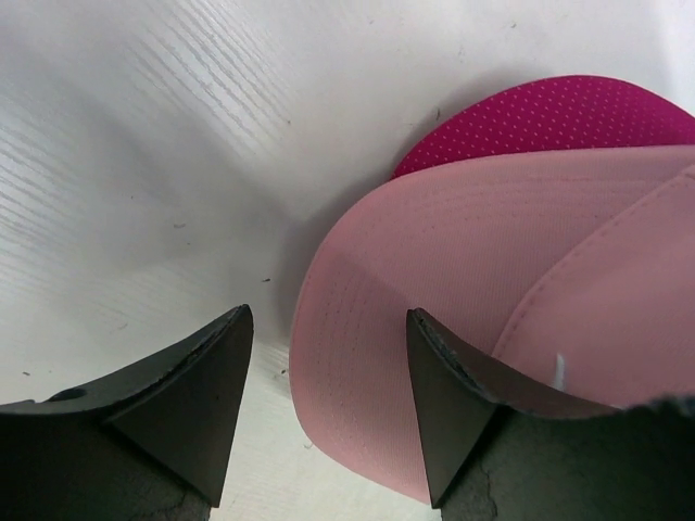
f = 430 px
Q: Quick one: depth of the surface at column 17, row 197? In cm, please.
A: 13.9 centimeters.
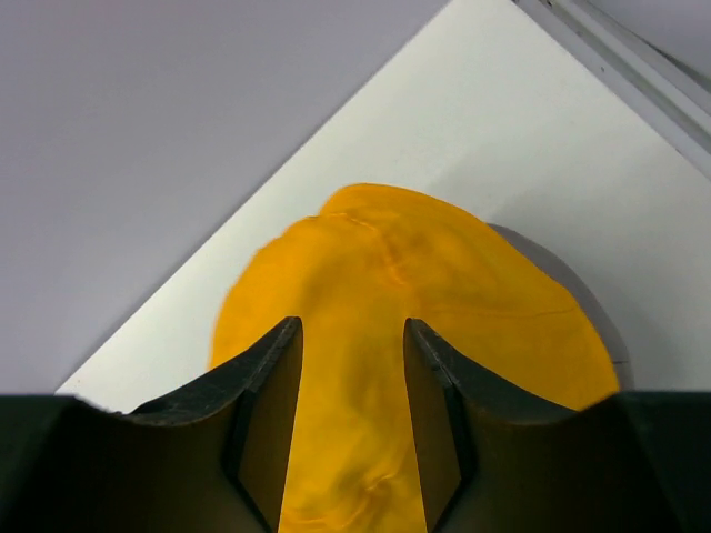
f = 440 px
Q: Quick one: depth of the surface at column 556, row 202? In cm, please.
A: 38.3 centimeters.
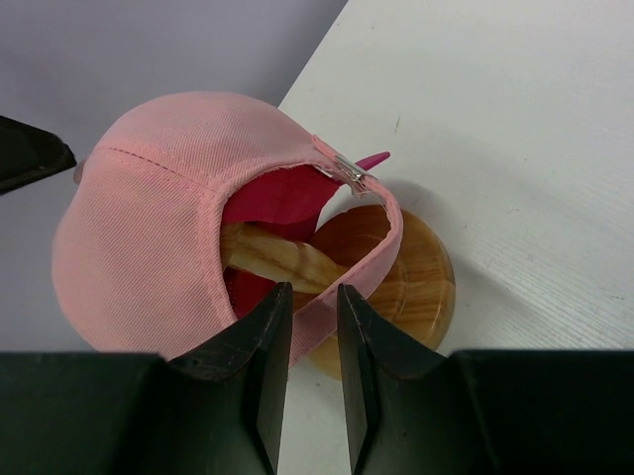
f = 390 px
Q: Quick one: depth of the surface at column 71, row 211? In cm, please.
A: 15.5 centimeters.
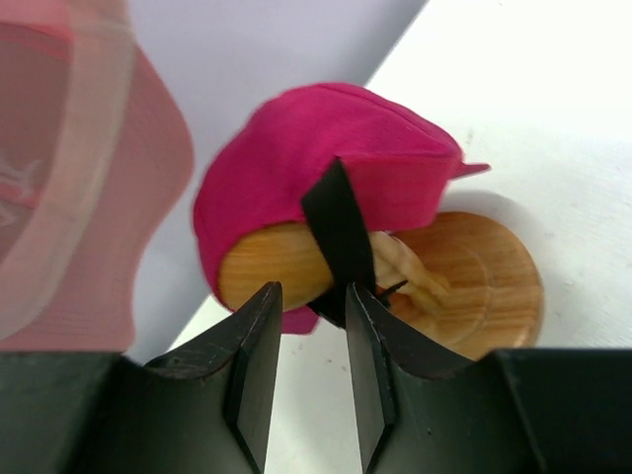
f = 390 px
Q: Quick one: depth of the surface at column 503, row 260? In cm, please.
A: 29.9 centimeters.
